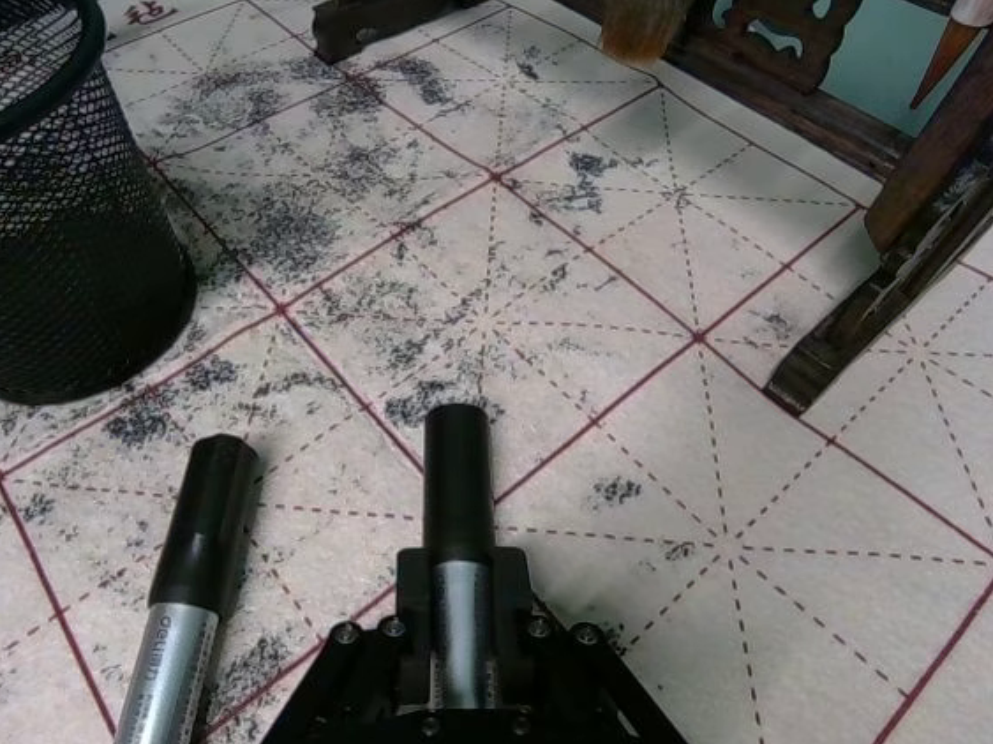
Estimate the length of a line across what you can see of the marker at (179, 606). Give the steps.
Actual size ≈ 1.9 cm
Edge pixels: (149, 599), (225, 617)
Size in pixels = sqrt((225 - 149)^2 + (617 - 599)^2) = 78 px
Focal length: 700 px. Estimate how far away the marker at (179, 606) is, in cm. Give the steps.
Distance = focal length * actual size / size in pixels = 700 * 1.9 / 78 = 17.1 cm
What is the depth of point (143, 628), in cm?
18.1
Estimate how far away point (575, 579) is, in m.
0.185
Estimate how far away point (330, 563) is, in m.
0.190
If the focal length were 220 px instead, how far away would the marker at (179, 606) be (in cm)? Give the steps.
Distance = focal length * actual size / size in pixels = 220 * 1.9 / 78 = 5.4 cm
